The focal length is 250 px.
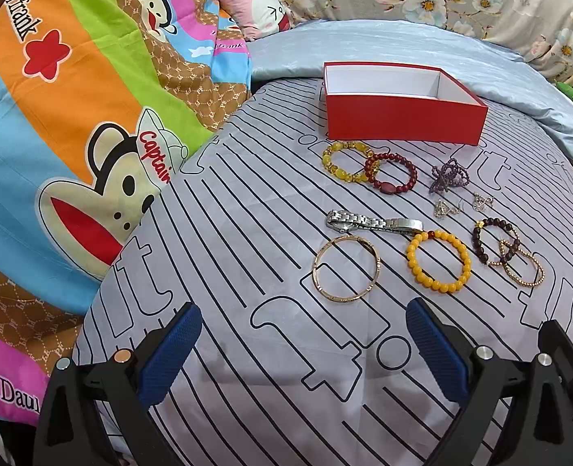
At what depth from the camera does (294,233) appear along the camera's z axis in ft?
0.76

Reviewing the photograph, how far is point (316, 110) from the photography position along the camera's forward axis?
0.38 m

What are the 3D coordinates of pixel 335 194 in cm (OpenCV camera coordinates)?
(5.1, -4.0, 25.4)

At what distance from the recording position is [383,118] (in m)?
0.28

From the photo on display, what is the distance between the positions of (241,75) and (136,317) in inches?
20.24

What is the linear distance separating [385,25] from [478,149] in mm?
971

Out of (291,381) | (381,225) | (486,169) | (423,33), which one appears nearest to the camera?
(291,381)

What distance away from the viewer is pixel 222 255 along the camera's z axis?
22.8 centimetres

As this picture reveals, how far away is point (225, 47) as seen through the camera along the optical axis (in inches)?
21.07

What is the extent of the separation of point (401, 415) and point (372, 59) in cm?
63.2

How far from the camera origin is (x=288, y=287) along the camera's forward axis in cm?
19.9

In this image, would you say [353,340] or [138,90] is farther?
[138,90]

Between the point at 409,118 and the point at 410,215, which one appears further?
the point at 409,118

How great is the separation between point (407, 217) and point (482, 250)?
84 millimetres

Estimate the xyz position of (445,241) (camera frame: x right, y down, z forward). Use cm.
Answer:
(14.6, 0.9, 19.7)

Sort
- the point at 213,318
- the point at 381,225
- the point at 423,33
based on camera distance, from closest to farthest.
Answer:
the point at 213,318 → the point at 381,225 → the point at 423,33

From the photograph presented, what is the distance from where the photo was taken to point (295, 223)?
0.24 m

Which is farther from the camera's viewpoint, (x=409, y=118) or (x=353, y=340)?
(x=409, y=118)

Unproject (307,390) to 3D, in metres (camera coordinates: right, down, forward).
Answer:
(0.013, 0.108, 0.148)

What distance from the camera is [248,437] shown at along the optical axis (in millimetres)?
128

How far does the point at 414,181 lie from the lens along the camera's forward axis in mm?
243

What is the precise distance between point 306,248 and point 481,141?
32.3cm

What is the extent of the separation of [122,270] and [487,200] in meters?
0.41
